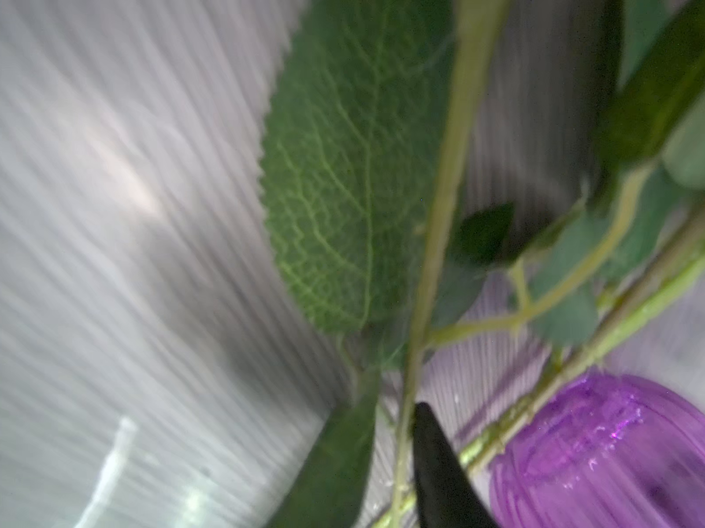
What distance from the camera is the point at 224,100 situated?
51mm

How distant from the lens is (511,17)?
5.3 cm

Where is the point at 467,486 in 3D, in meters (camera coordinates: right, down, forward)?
(0.024, 0.044, 0.061)

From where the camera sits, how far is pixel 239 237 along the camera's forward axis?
63 millimetres

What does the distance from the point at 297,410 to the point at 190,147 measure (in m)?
0.07

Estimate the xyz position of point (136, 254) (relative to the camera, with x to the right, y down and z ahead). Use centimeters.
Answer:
(-4.1, -0.2, 6.0)

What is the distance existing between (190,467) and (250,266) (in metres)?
0.07

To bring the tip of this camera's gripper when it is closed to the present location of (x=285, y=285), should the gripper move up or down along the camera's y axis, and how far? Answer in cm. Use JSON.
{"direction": "up", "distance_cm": 4.3}

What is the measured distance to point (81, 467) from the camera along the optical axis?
82mm

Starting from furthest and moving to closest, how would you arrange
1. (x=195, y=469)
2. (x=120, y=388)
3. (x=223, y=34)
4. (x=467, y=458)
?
(x=467, y=458) → (x=195, y=469) → (x=120, y=388) → (x=223, y=34)

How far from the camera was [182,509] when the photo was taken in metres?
0.10

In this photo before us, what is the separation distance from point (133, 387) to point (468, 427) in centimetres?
12.0

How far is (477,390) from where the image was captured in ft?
0.38

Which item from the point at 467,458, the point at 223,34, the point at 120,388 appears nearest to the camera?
the point at 223,34

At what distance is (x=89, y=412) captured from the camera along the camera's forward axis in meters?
0.07

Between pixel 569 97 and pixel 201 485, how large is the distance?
0.472 ft

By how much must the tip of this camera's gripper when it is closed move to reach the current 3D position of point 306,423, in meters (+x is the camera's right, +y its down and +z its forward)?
(-0.022, 0.000, 0.002)

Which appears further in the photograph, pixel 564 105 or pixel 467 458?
pixel 467 458

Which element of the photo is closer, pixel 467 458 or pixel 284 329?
pixel 284 329

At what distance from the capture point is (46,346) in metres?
0.07

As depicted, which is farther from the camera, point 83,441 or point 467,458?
point 467,458

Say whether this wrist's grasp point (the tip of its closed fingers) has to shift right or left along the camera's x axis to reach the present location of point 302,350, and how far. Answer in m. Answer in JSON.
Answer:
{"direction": "left", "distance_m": 0.021}

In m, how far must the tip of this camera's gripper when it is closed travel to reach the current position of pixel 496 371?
0.05

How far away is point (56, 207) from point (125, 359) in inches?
1.29

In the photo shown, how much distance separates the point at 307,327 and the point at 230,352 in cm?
1.9

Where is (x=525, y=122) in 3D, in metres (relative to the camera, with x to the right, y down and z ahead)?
(0.041, -0.031, 0.065)

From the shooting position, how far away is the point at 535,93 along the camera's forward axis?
62 millimetres
